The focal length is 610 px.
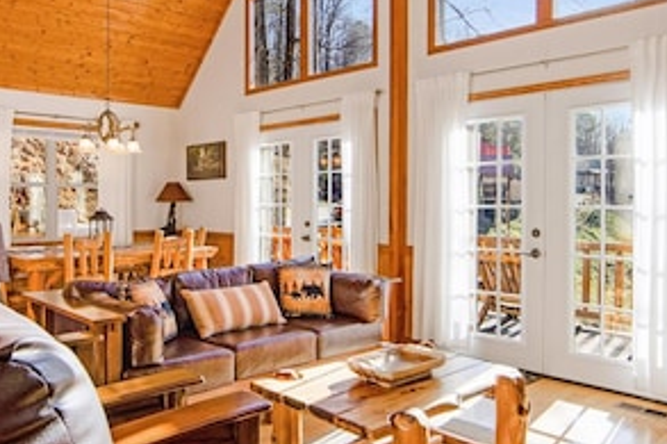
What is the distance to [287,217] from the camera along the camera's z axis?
19.1 feet

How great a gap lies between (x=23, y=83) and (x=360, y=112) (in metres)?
3.40

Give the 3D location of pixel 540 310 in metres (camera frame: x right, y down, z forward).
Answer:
(1.35, 0.59, 4.24)

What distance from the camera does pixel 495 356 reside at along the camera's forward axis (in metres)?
4.48

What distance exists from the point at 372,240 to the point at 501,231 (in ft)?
3.50

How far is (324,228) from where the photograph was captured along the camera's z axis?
5511mm

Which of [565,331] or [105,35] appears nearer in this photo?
[565,331]

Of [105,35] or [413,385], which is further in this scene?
[105,35]

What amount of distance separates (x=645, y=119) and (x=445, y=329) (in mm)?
1913

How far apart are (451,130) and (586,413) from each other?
6.72 feet

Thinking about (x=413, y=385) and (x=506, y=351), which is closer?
(x=413, y=385)

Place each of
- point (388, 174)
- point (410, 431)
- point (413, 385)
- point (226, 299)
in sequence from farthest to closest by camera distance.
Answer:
point (388, 174) > point (226, 299) > point (413, 385) > point (410, 431)

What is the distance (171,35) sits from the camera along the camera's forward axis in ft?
20.4

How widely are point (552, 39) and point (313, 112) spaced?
214 cm

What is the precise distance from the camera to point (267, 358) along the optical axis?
3243 millimetres

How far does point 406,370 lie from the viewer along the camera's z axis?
2.54 meters

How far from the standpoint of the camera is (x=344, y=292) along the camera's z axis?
392 cm

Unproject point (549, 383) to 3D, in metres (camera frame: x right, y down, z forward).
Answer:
(1.35, 1.03, 4.08)

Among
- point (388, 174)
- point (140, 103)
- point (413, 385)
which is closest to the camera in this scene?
point (413, 385)

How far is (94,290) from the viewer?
304cm

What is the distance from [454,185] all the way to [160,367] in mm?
2582

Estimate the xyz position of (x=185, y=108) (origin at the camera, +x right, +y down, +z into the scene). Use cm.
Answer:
(-179, -136, 702)

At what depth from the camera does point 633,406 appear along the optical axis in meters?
3.67
